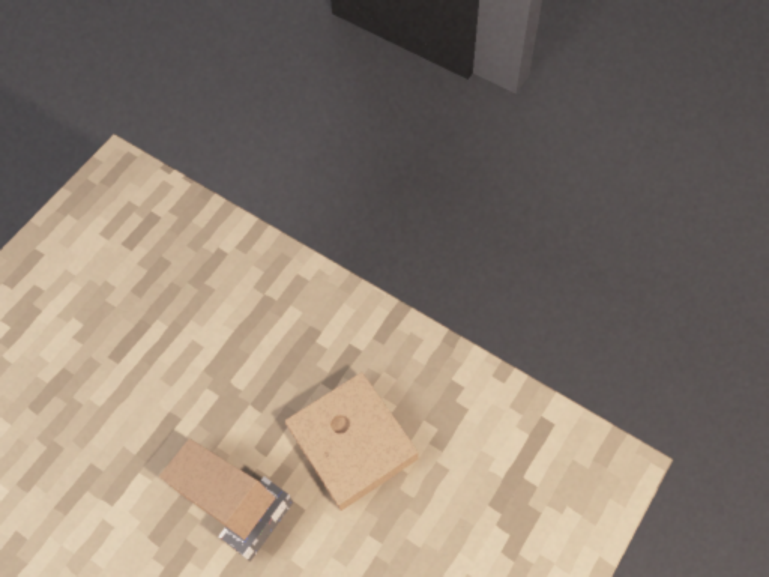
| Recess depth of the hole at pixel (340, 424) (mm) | 11 millimeters |
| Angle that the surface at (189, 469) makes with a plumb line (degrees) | 63 degrees |
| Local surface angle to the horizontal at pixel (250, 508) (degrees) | 63 degrees |
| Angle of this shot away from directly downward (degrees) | 27 degrees |
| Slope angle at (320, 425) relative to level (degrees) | 0 degrees |
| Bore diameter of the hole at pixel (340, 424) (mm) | 24 millimeters |
